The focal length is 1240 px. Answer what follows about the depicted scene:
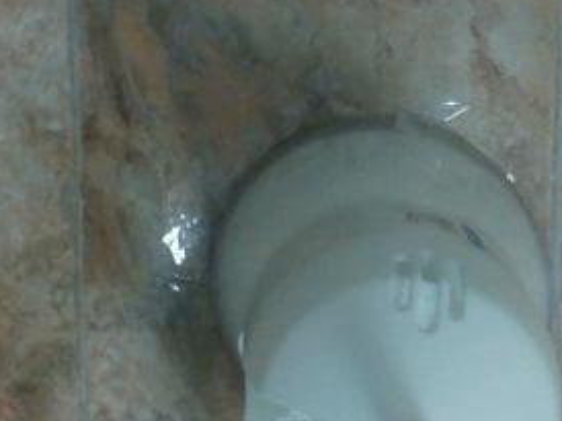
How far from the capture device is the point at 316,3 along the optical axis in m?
0.493

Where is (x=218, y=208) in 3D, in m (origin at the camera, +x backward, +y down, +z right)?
(-0.510, -0.001, -0.026)

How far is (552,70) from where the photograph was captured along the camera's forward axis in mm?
492

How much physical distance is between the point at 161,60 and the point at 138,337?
11.6 cm

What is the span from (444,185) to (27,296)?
0.184m

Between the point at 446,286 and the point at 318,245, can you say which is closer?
the point at 446,286

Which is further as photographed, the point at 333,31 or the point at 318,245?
the point at 333,31

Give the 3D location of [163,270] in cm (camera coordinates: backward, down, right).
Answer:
(-51.4, 2.5, -4.9)

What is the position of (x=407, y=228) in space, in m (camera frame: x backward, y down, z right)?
(-0.381, 0.006, 0.039)

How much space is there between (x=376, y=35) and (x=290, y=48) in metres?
0.035

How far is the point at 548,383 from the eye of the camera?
0.343 metres

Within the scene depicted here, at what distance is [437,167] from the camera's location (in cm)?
46.2

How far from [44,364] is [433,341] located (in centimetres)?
23.7

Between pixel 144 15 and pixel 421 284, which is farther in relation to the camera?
pixel 144 15

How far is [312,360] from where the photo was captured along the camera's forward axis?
339 mm

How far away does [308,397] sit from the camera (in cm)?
33.8

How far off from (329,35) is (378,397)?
20.5 centimetres

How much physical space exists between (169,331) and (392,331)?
0.201m

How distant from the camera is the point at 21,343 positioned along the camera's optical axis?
52.1 centimetres

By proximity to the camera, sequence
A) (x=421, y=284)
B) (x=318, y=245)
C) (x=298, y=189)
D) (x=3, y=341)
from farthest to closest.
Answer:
1. (x=3, y=341)
2. (x=298, y=189)
3. (x=318, y=245)
4. (x=421, y=284)

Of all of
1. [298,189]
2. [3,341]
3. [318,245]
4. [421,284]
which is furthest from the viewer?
[3,341]

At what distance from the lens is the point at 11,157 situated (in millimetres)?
508

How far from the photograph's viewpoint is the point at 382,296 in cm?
34.1
